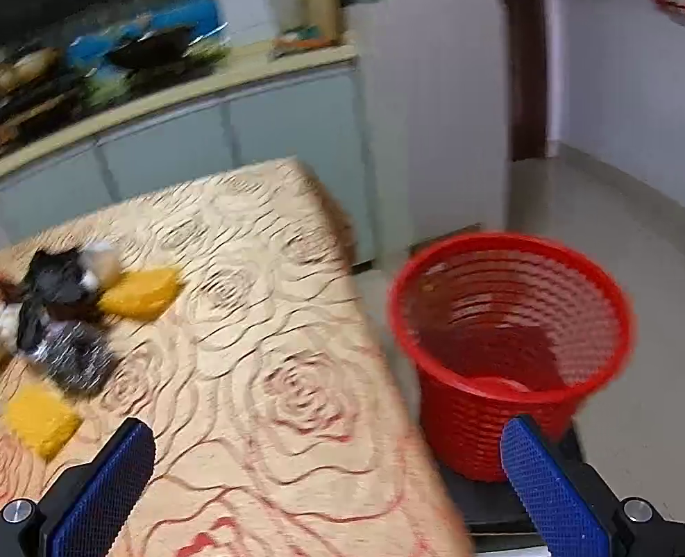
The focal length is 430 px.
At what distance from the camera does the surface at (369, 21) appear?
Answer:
0.931 m or so.
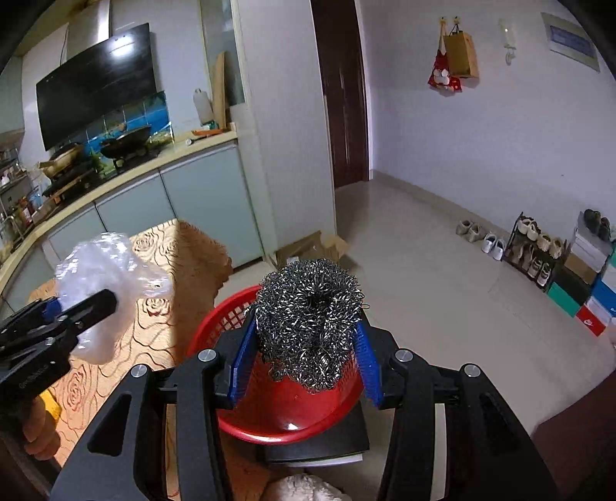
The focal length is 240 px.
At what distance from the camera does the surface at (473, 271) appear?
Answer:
1.130 m or so.
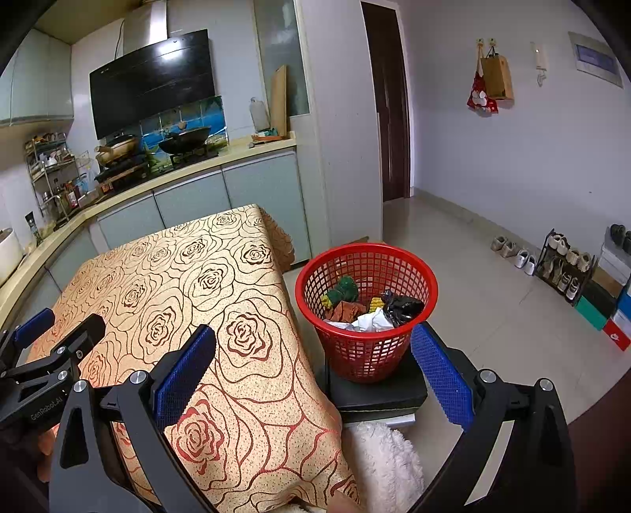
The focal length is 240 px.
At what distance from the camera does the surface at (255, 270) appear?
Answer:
0.386 m or so.
